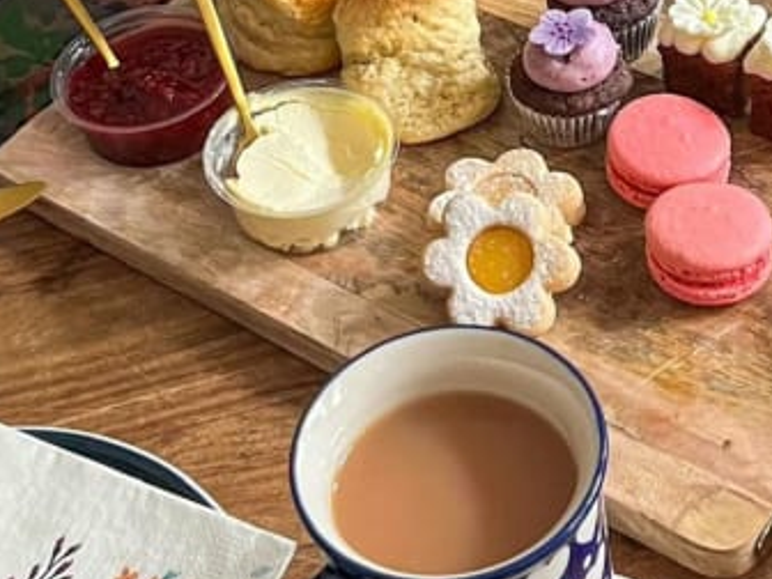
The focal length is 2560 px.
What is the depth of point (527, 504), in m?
0.689
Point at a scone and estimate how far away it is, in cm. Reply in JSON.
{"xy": [417, 47], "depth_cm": 86.9}
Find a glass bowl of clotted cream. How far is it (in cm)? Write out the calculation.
Location: (304, 164)
Endpoints: (210, 187), (396, 141)
Apparent size = √((396 − 210)² + (187 − 141)²) = 192 px
True size ≈ 6.4 cm
Depth = focal length × true size / apparent size = 2560 × 6.4 / 192 = 85.3 cm
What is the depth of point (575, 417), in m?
0.693
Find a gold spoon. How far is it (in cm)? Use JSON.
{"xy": [212, 26], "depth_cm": 88.7}
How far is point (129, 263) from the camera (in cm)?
86.7
